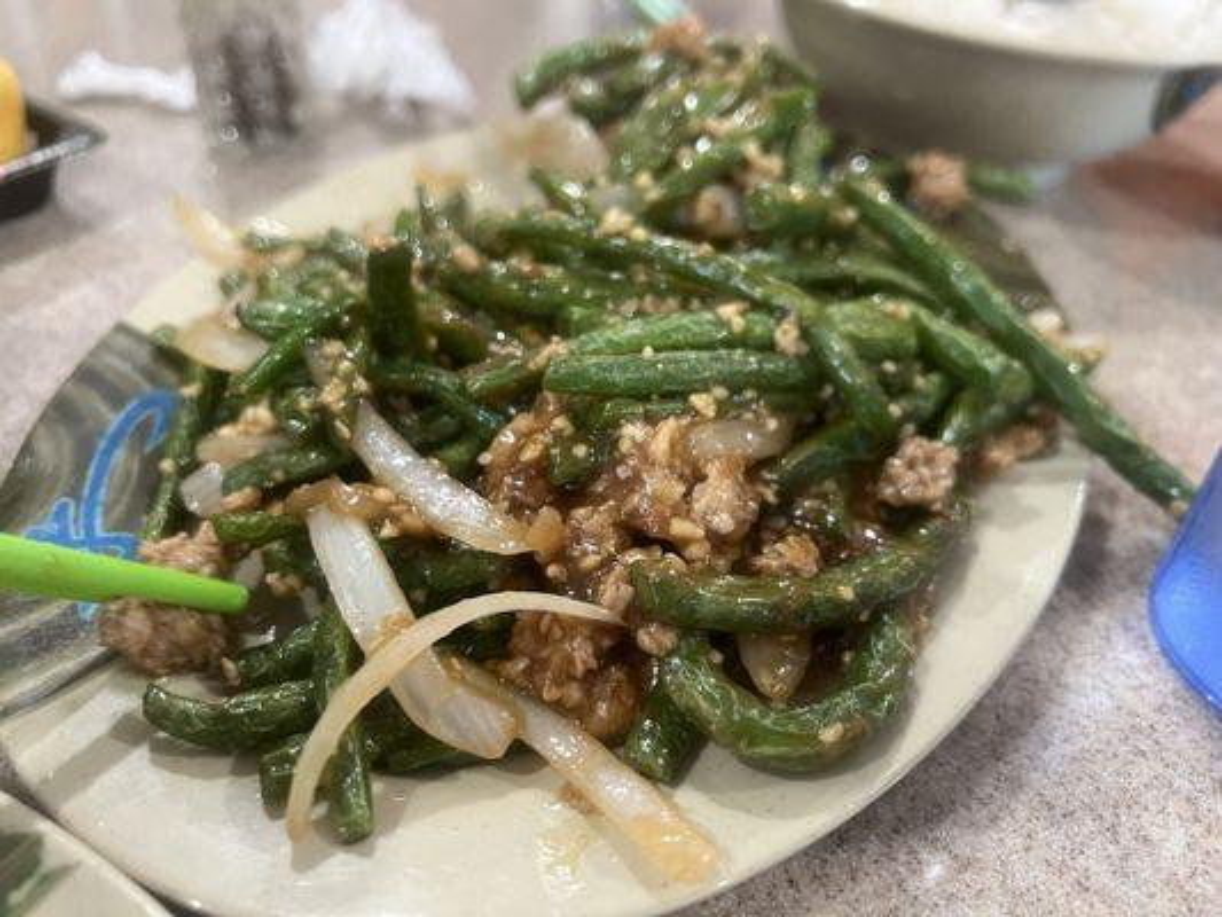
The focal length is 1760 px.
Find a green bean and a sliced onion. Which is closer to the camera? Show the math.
Green bean: at (1023, 347), depth ≈ 40.9 cm
Sliced onion: at (400, 663), depth ≈ 32.6 cm
Depths: 32.6 < 40.9
Closer to the camera: sliced onion
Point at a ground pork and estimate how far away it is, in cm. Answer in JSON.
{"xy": [170, 622], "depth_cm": 34.4}
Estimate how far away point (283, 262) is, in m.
0.43
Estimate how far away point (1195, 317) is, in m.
0.50
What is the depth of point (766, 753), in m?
0.33
